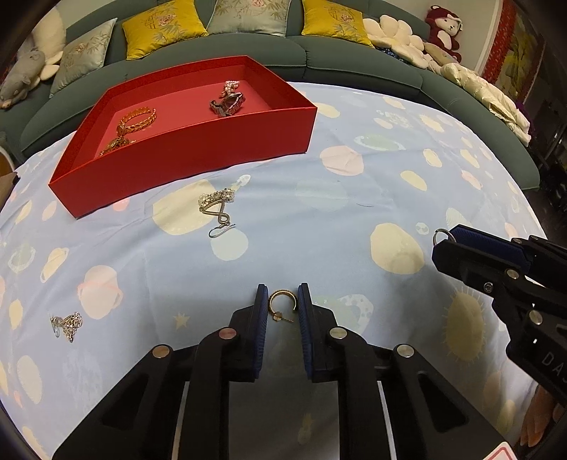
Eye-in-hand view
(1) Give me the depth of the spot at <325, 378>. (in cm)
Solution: 6.6 cm.
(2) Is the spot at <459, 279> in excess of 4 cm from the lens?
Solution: Yes.
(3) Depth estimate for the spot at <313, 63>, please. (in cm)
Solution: 66.3 cm.
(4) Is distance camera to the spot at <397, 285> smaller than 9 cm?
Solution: No.
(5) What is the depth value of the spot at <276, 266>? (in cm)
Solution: 13.6 cm.
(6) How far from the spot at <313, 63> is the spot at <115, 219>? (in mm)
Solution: 892 mm.
